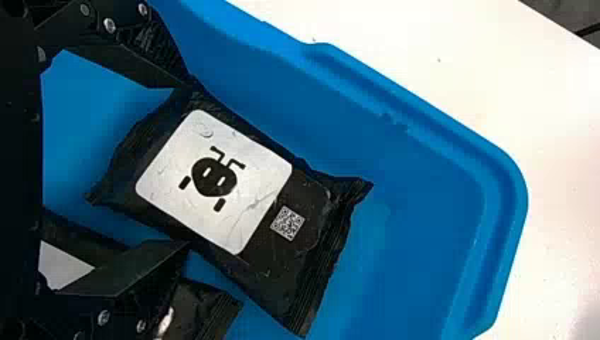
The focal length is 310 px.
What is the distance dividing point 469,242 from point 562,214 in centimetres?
15.0

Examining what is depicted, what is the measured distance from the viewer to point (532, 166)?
235 mm

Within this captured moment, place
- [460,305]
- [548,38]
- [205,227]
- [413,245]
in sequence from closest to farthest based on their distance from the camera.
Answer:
[460,305] → [205,227] → [413,245] → [548,38]

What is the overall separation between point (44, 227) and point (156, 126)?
77mm

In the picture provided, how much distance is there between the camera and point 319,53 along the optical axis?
0.140m

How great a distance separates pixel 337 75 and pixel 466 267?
105mm

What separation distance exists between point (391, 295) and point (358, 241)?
39mm

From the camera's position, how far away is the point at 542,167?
0.775 ft

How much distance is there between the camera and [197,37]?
15.5 cm

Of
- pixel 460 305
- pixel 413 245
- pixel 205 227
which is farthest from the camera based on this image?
pixel 413 245

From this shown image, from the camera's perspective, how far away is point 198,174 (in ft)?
0.518

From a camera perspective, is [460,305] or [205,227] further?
[205,227]

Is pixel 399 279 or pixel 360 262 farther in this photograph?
pixel 360 262

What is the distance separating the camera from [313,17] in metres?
0.230

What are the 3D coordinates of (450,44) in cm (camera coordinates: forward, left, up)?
(24.5, -12.1, 10.0)

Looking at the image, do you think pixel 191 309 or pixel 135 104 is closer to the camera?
pixel 191 309

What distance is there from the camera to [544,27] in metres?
0.264

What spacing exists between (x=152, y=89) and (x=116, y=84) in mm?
22

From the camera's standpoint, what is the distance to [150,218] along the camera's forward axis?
0.155m

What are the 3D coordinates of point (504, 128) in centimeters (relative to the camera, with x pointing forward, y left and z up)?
(23.8, -16.0, 3.2)

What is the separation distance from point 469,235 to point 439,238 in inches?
0.71

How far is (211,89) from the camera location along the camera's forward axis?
19.0 cm

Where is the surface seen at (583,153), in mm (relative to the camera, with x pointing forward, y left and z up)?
(245, -229, 12)
